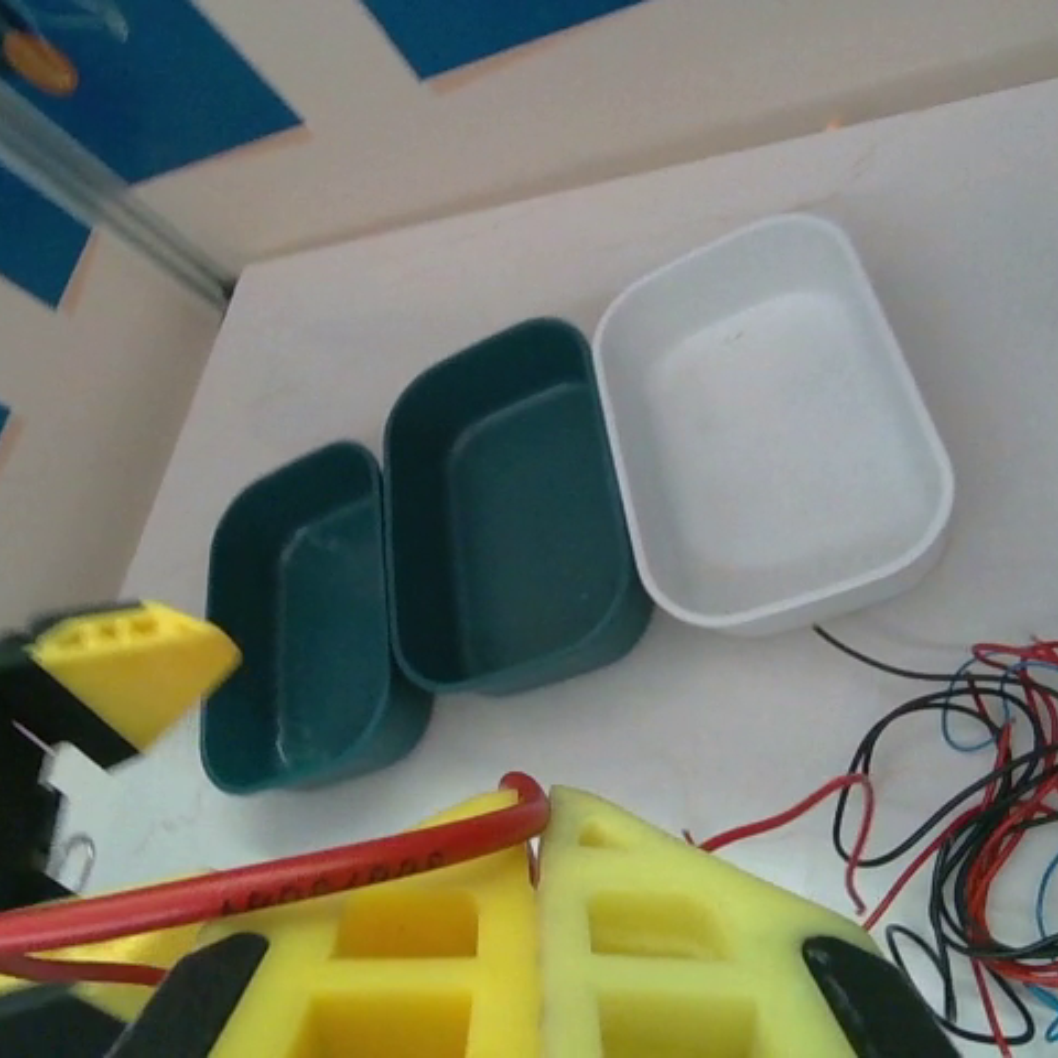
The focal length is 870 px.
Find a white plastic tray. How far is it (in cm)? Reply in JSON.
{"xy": [783, 463], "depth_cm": 52.0}
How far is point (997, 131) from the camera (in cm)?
53.8
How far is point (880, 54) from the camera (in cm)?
55.9
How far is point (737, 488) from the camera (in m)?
0.531
